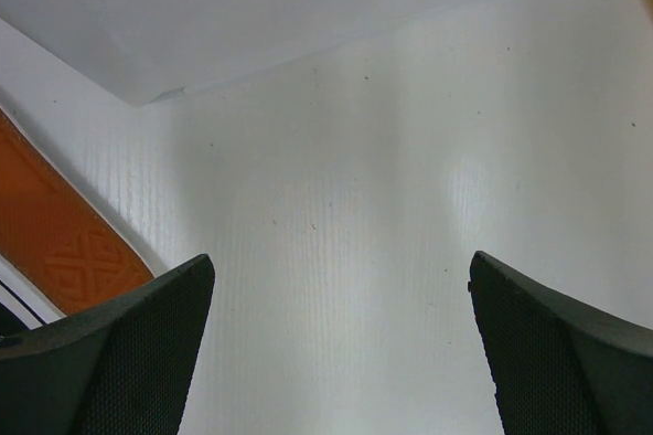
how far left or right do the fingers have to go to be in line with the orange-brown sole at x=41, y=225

left by 0.149 meters

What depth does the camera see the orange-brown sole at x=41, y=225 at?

0.214 meters

